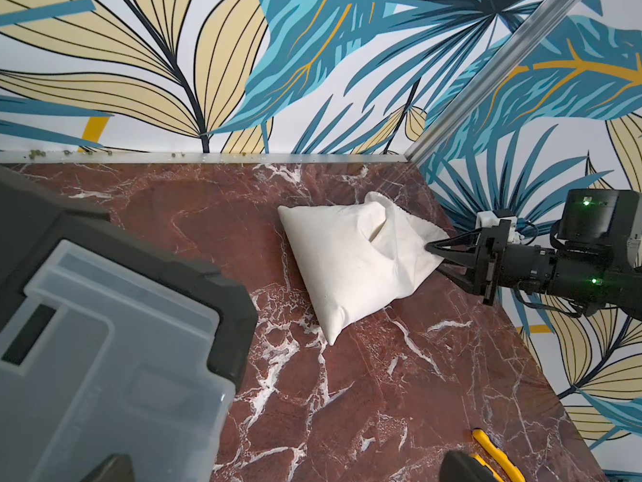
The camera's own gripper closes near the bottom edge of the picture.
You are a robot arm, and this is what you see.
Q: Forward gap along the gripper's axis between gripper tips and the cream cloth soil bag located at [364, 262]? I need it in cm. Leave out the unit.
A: 29
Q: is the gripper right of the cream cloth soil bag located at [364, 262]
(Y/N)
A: N
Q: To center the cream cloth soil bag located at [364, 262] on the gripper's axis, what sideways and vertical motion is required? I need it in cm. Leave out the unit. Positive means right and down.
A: 9, 7
